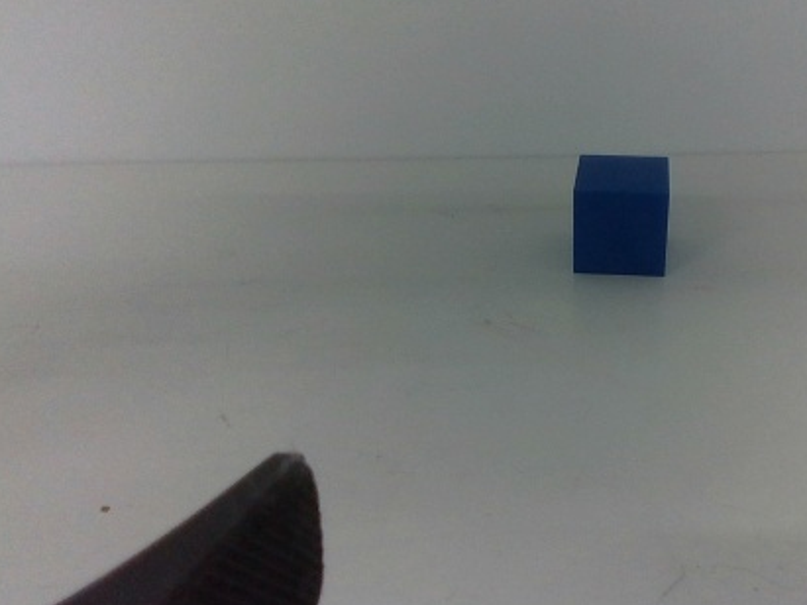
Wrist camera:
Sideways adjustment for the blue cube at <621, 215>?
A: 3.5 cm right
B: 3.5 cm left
A
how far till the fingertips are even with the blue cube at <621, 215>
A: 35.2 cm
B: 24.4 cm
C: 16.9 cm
A
